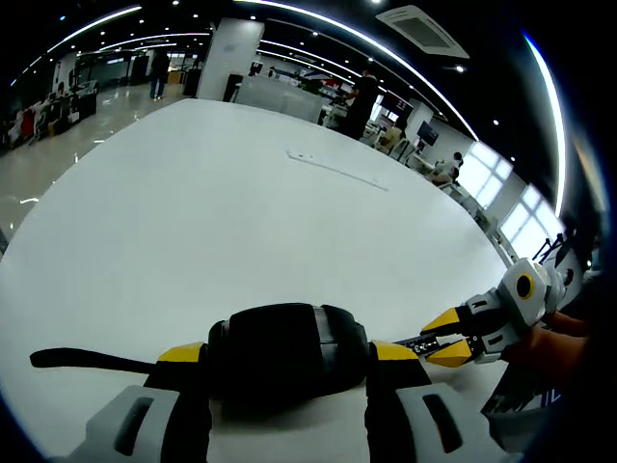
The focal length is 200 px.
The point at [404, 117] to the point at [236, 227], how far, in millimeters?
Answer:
4139
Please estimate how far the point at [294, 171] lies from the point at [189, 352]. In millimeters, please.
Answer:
364
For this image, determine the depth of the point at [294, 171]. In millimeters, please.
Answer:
383
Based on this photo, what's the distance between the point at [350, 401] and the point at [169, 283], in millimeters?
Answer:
187
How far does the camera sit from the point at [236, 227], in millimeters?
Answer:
225
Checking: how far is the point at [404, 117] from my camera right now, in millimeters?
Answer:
2872
